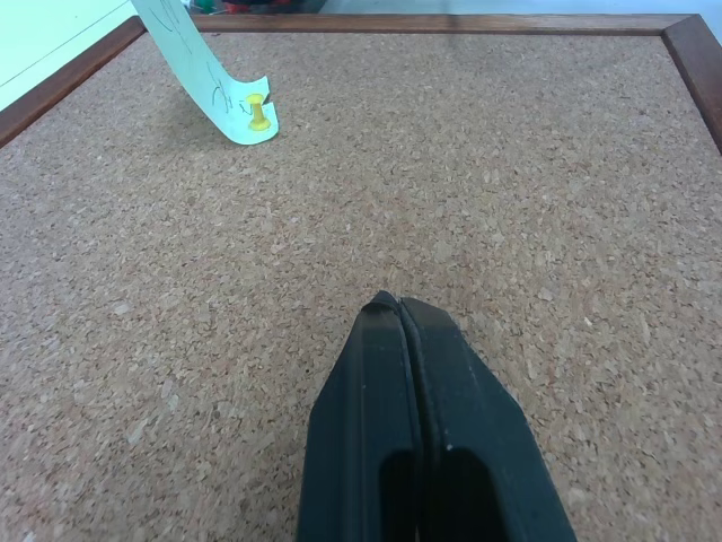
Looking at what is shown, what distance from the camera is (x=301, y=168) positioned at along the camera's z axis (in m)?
0.151

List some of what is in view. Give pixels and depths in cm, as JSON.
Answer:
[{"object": "yellow pushpin", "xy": [257, 111], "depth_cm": 16.8}]

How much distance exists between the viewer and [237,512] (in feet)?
0.277

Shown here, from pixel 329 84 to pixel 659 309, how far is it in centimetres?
14.8

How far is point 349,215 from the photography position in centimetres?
13.4

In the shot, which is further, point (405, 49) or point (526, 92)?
point (405, 49)

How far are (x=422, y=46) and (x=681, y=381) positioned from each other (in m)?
0.174

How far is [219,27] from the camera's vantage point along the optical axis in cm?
23.6

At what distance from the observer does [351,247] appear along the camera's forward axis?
126 mm

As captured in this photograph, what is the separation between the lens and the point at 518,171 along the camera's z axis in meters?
0.142

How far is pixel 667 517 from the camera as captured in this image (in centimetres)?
7.9

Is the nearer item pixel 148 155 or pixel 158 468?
pixel 158 468

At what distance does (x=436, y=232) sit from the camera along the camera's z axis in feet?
0.418

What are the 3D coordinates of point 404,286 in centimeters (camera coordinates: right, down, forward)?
(1.1, 0.3, 11.6)

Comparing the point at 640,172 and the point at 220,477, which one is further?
the point at 640,172

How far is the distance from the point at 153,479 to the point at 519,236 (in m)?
0.106

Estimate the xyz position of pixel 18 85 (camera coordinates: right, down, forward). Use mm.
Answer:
(-191, -105, 243)

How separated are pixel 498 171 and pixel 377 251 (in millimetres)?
51
